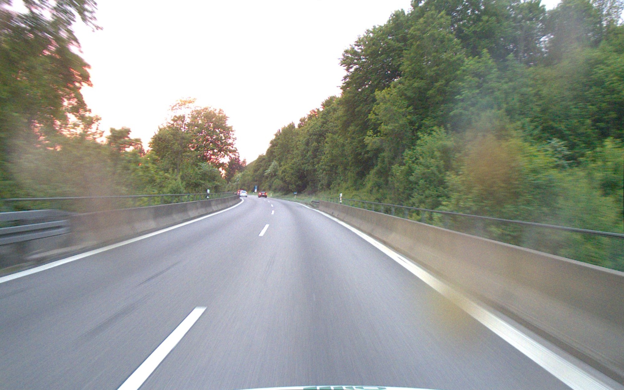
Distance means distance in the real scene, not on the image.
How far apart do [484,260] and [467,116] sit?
3409cm

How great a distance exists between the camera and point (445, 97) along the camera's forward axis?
55.5 m

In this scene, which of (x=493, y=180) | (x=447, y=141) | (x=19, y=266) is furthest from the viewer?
(x=447, y=141)

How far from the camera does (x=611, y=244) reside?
64.5ft

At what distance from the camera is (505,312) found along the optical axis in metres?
6.93

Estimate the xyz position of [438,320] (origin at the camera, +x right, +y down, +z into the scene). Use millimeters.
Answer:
(1485, 1502, 6414)

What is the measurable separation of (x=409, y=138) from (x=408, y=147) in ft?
3.04

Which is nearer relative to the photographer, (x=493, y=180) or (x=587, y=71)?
(x=493, y=180)

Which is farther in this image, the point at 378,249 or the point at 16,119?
the point at 16,119

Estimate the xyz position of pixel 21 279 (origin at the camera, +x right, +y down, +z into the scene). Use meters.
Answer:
(-5.11, 1.44, 9.06)

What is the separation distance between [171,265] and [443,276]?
18.0ft

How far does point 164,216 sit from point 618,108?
37071 millimetres

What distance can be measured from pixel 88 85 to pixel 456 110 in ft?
97.3

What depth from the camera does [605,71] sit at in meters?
41.7

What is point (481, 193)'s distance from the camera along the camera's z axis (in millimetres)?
23337

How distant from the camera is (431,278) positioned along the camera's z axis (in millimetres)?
9607

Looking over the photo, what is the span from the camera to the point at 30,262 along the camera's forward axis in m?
10.7

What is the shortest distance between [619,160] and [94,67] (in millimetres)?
25608

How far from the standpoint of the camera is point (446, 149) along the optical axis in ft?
121

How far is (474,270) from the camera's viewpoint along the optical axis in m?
8.75

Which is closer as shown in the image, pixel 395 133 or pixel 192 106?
pixel 395 133

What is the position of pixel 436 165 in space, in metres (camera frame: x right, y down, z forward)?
(8.16, -1.71, 35.93)

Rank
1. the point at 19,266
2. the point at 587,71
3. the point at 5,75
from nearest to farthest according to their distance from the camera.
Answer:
the point at 19,266
the point at 5,75
the point at 587,71
